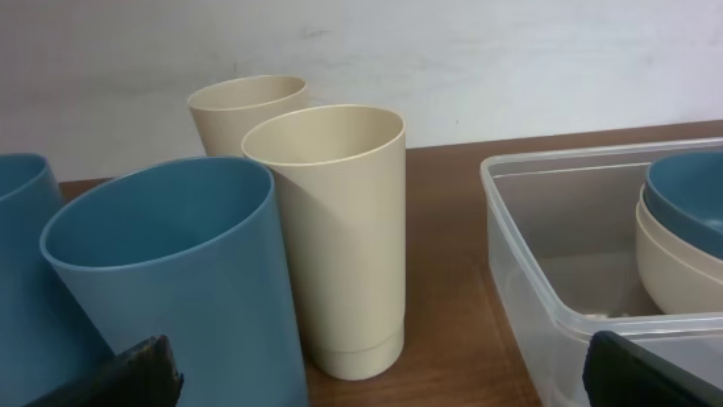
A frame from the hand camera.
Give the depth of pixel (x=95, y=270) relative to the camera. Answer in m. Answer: 0.147 metres.
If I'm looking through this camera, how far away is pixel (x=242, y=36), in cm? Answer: 55.4 centimetres.
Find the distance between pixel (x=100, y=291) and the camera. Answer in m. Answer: 0.152 metres.
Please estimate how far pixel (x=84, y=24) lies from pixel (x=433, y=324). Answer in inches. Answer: 21.6 inches.
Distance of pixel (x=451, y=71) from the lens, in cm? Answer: 58.2 centimetres.
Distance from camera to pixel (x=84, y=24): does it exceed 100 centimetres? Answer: No.
